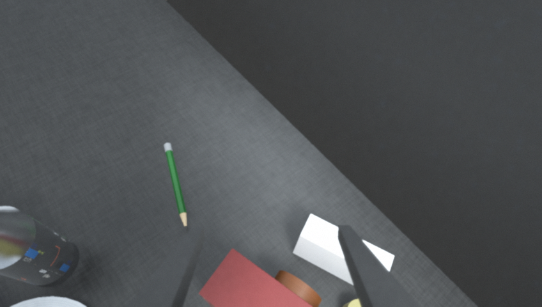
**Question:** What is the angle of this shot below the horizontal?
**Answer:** 59 deg

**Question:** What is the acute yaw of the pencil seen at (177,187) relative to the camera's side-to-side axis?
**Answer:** 71 deg

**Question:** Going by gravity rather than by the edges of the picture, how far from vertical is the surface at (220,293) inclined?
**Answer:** 90 deg

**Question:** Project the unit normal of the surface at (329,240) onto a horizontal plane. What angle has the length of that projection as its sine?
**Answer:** 0 deg

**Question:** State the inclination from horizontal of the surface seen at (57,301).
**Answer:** 11 deg

